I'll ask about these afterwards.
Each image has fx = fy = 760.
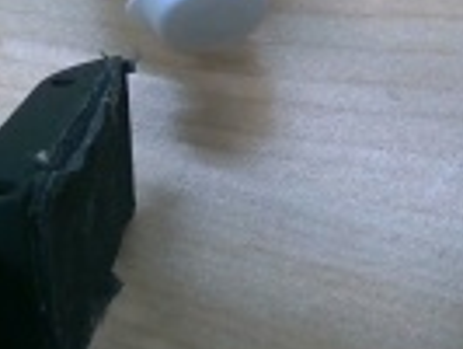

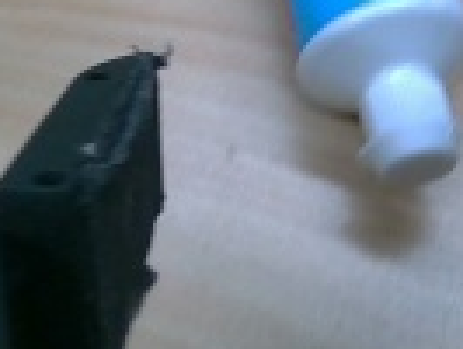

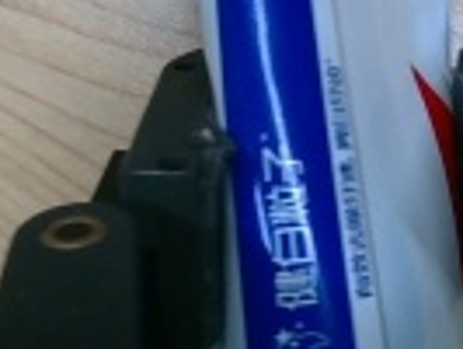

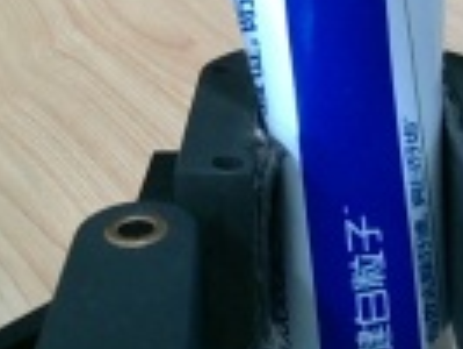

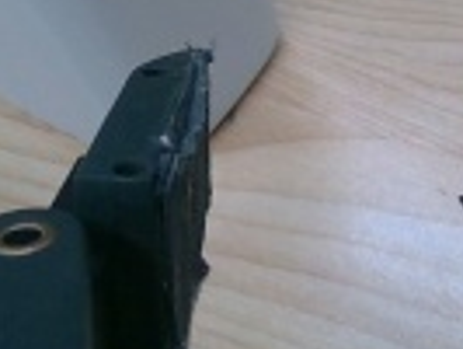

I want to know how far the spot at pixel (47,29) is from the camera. roughly 17.7 centimetres
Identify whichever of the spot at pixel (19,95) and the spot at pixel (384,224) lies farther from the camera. the spot at pixel (19,95)
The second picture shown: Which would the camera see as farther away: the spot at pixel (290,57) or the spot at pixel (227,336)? the spot at pixel (290,57)
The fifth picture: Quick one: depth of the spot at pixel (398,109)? roughly 21.4 centimetres
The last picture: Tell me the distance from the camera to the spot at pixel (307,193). roughly 20.7 centimetres
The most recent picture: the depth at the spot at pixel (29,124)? roughly 25.1 centimetres
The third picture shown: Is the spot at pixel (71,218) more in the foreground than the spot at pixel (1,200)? yep
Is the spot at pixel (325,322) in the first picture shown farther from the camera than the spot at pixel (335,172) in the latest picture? nope
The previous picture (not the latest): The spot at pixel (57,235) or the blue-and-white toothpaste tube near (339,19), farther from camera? the spot at pixel (57,235)
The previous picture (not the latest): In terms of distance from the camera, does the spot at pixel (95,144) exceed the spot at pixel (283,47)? yep
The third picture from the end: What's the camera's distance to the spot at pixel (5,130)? roughly 11.7 centimetres
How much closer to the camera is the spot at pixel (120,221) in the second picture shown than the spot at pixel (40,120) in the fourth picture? 24.9 centimetres
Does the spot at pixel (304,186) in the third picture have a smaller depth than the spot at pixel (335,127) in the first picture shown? yep
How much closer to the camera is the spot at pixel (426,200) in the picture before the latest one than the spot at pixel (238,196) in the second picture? 7.6 centimetres
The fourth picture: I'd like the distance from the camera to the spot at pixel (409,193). roughly 8.3 centimetres
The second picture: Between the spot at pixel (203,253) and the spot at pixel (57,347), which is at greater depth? the spot at pixel (203,253)
